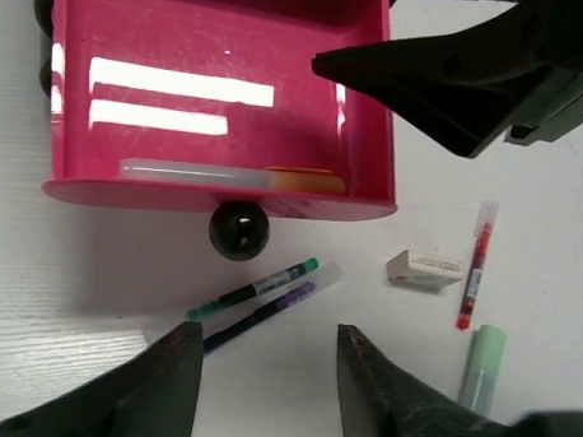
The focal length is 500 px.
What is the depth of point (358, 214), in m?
0.277
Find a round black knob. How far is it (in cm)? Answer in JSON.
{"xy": [239, 223], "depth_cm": 24.0}
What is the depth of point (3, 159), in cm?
33.0
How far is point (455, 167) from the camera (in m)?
0.494
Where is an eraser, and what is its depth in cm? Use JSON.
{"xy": [435, 273], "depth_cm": 40.4}
